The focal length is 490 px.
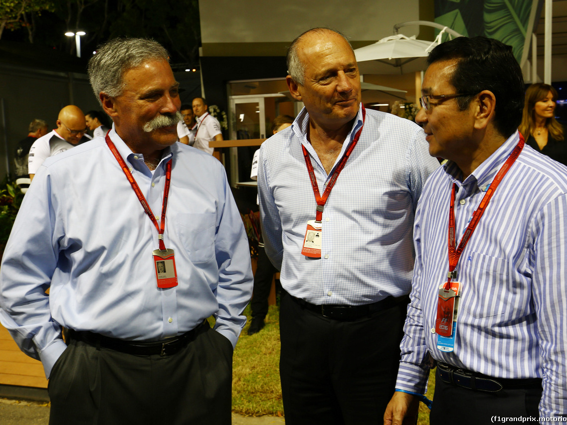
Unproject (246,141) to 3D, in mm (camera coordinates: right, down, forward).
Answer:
(-433, -827, 5714)

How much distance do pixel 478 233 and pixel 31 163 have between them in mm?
5549

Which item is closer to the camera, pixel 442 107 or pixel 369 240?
pixel 442 107

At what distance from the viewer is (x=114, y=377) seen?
179cm

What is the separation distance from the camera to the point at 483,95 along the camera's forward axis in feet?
4.70

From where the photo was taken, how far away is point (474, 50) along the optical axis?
1445 mm

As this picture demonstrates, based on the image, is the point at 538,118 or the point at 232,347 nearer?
the point at 232,347

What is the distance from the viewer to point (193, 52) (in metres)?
27.8

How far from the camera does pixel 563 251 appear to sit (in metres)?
1.24

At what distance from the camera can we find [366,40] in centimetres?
1199

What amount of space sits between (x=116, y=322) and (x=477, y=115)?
4.57ft

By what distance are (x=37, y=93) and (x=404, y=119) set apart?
17230 mm

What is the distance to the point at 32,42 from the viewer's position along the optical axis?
23.5 m

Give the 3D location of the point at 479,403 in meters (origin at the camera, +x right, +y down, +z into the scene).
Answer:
(0.57, 0.55, 1.42)

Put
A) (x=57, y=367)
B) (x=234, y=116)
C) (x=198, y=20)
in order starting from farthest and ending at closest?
(x=198, y=20) > (x=234, y=116) > (x=57, y=367)

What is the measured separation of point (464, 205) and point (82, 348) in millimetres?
1424

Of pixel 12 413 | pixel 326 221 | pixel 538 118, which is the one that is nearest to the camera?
pixel 326 221

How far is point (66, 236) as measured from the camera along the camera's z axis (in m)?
1.81

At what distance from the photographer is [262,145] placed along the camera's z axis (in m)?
2.46

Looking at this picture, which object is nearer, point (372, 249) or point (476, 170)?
point (476, 170)

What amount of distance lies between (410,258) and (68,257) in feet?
4.61

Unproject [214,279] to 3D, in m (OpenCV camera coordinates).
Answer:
(-0.28, 0.28, 2.02)

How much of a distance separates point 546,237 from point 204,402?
1342 mm
